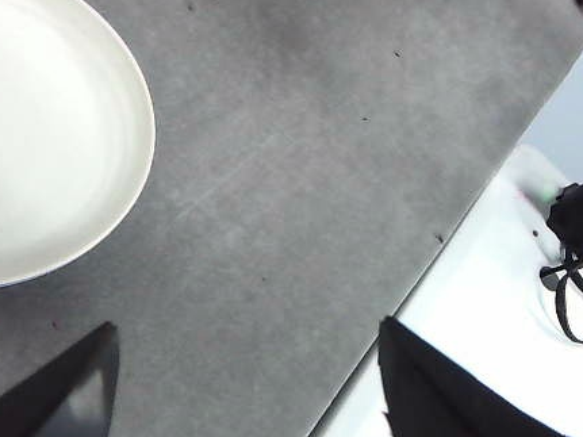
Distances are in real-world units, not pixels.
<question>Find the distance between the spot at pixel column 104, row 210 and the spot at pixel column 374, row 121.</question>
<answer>Approximately 25.5 cm.</answer>
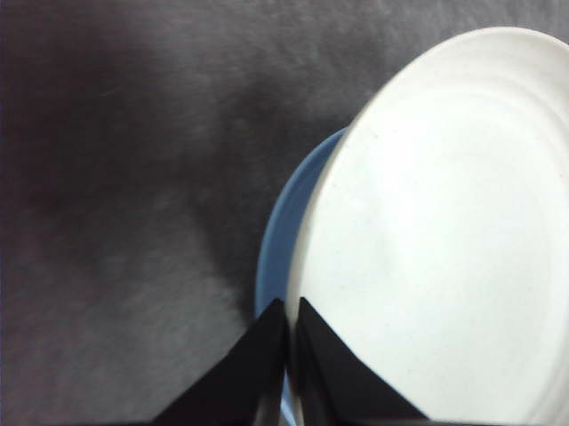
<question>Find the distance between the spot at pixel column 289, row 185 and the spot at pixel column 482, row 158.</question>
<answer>Approximately 9.3 cm.</answer>
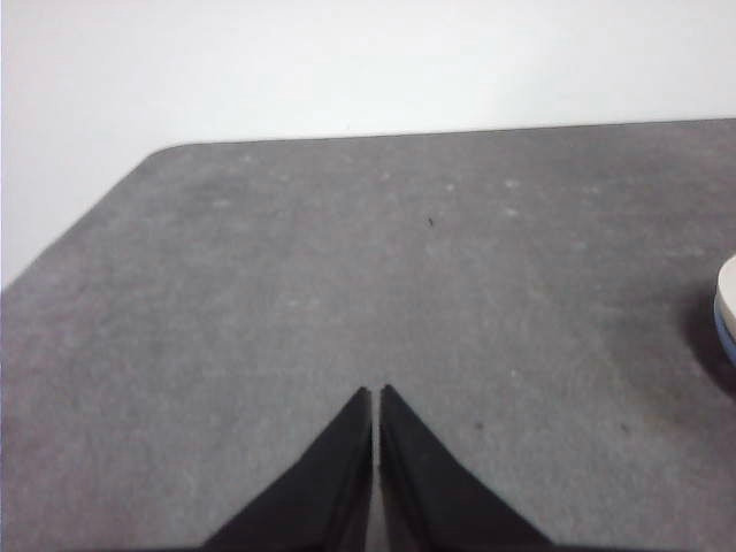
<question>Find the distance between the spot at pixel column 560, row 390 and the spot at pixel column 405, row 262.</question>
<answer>Approximately 16.6 cm.</answer>
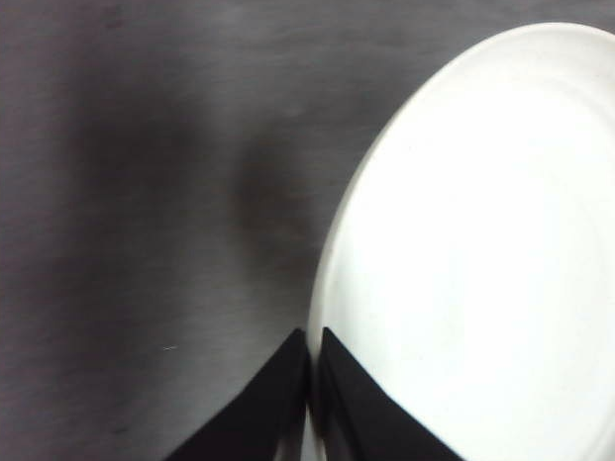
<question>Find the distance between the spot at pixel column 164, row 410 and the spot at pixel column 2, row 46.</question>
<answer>Approximately 22.8 cm.</answer>
